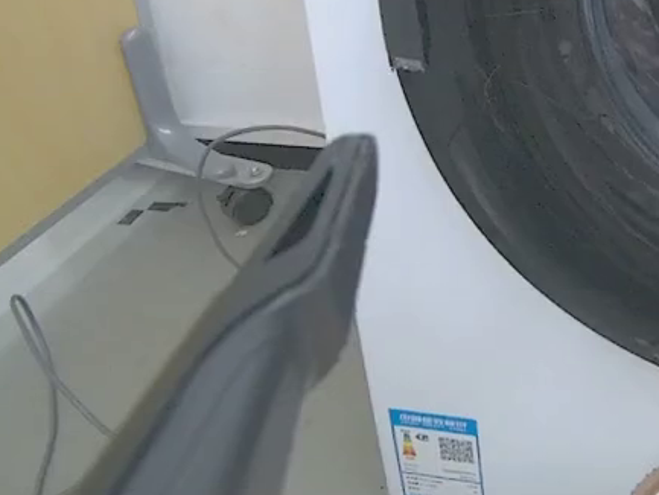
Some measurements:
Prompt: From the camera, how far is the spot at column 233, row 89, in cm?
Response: 118.3

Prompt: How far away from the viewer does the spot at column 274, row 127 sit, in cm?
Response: 118.7

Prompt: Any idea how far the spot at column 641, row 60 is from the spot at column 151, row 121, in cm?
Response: 90.7

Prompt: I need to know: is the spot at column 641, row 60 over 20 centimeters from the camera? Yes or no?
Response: Yes

